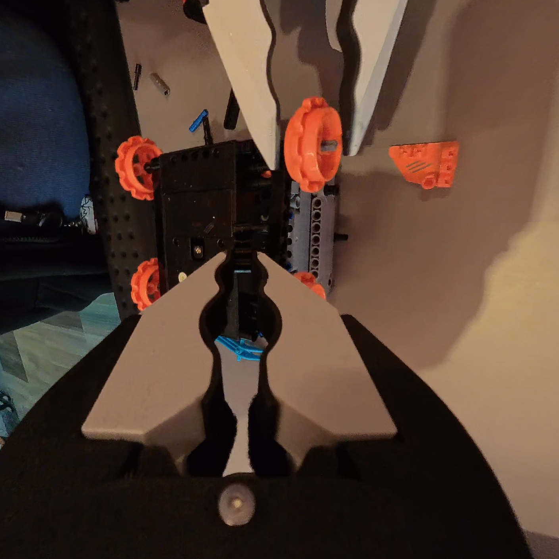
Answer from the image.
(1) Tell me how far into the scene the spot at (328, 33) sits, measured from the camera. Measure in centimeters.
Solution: I'd estimate 22.2 centimetres.
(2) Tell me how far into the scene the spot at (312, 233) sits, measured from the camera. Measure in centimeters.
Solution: I'd estimate 20.1 centimetres.
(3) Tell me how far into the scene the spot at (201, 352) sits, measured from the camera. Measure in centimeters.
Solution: I'd estimate 7.9 centimetres.
